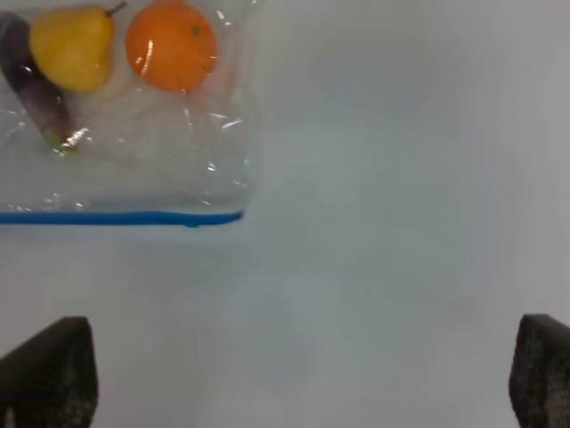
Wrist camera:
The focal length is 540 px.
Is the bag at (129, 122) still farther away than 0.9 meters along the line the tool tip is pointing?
no
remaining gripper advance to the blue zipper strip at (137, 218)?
330 millimeters
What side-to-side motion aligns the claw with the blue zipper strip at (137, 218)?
left 119 millimeters
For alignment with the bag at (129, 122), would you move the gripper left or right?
left
